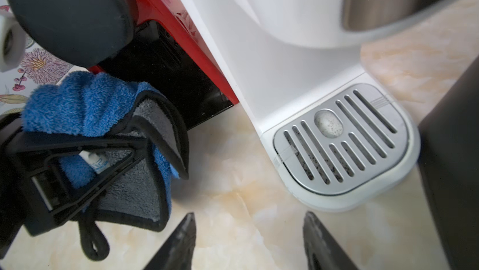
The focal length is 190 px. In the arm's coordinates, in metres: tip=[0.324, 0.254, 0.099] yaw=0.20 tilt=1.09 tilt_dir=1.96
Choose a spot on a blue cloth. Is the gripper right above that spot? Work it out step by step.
Blue cloth: pixel (81, 106)
Where the gripper would land: (284, 239)
Gap right in the image ≈ -0.116 m
Gap up in the image ≈ 0.069 m
Image right, in the arm's axes = (cos(yaw), sin(yaw)) = (cos(0.20), sin(0.20)) = (0.980, 0.199)
Image up, in the arm's axes = (-sin(yaw), cos(yaw)) = (-0.199, 0.980)
Move = gap right * image right + gap up * image up = -0.116 * (0.980, 0.199) + 0.069 * (-0.199, 0.980) = (-0.127, 0.045) m
Target = tip + move = (0.324, 0.254) + (-0.127, 0.045) = (0.197, 0.299) m
Distance to move = sqrt((-0.127)^2 + 0.045^2) = 0.135 m
Lined up (within 0.02 m)? 0.135 >= 0.02, so no
